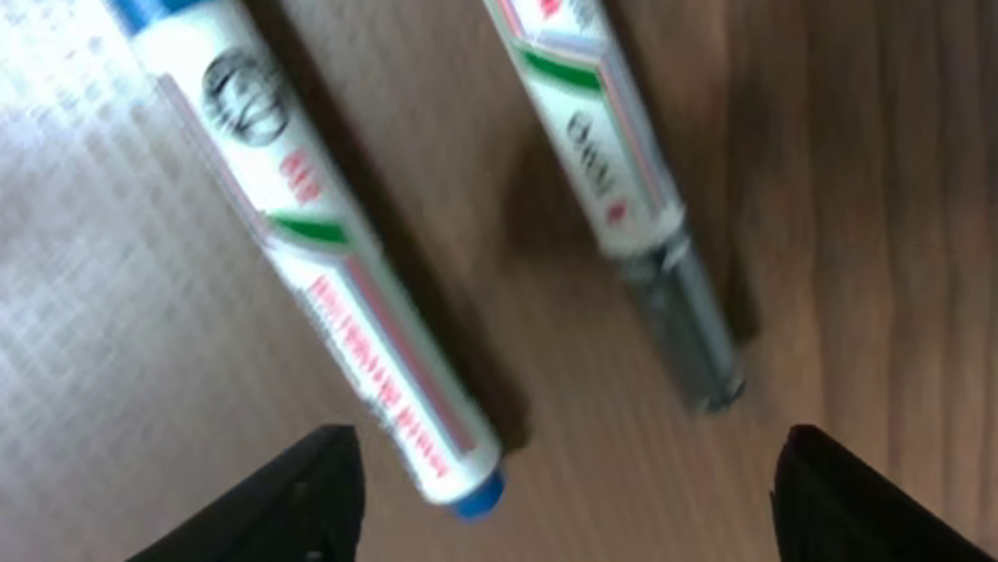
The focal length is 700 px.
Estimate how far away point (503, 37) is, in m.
0.11
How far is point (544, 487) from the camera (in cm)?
15.1
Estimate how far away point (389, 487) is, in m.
0.14
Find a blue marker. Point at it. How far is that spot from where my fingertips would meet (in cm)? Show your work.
Where the fingertips would meet: at (556, 464), depth ≈ 9.5 cm
Blue marker: at (202, 52), depth ≈ 9.6 cm
Ahead = object depth − fingertip depth = 9.6 − 9.5 = 0.1 cm
Right of the fingertips ≈ -4.9 cm
Down from the fingertips ≈ -5.7 cm
Distance = √(ahead² + right² + down²) = √(0.1² + (-4.9)² + (-5.7)²) = 7.5 cm
